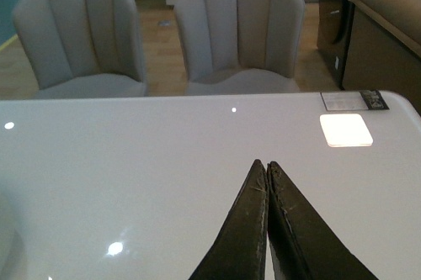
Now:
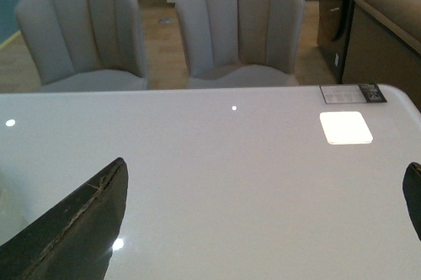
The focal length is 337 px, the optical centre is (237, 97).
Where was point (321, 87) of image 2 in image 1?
[321, 94]
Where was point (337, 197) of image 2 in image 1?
[339, 208]
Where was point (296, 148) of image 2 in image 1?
[297, 157]
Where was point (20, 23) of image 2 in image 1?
[17, 26]
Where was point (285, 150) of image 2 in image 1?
[286, 159]
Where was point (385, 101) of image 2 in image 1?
[387, 108]
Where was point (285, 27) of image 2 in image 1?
[284, 31]
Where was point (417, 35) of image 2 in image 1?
[418, 39]
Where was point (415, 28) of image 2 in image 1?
[416, 31]
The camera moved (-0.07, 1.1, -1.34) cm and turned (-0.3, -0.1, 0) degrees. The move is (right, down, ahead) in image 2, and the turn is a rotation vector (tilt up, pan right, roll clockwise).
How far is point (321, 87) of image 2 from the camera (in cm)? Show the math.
In image 1: (321, 94)
Lens distortion: small
Corrected for the turn = (321, 94) rotated by (0.3, 0.1, 0) degrees = (322, 92)
Parallax in y = 92 - 87 = 5 px, too small to triangulate
Depth ~ 80.4 cm
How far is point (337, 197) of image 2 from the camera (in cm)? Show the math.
In image 1: (339, 208)
Lens distortion: small
Corrected for the turn = (339, 208) rotated by (0.3, 0.1, 0) degrees = (339, 206)
Parallax in y = 206 - 197 = 9 px, too small to triangulate
Depth ~ 53.0 cm
